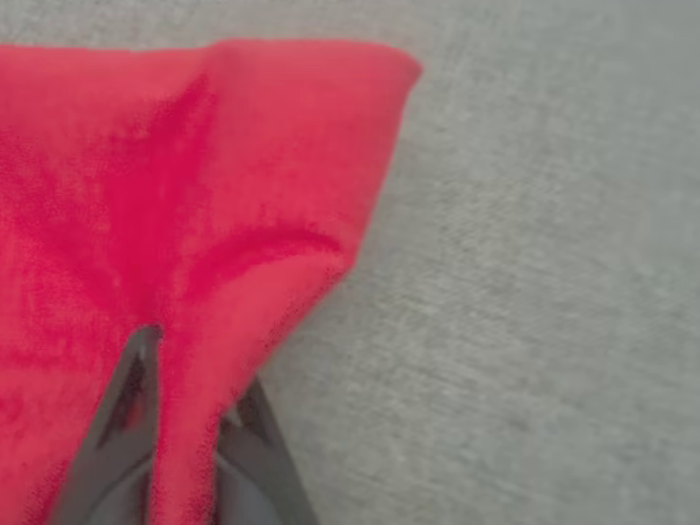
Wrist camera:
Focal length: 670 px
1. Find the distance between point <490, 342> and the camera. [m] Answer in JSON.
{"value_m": 0.109}
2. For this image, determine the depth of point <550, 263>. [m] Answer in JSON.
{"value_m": 0.117}
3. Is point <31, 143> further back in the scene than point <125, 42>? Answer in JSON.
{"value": false}
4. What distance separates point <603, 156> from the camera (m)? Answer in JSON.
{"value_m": 0.128}
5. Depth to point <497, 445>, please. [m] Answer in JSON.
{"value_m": 0.103}
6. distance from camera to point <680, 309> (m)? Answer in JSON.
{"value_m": 0.117}
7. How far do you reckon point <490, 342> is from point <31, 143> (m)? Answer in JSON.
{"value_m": 0.078}
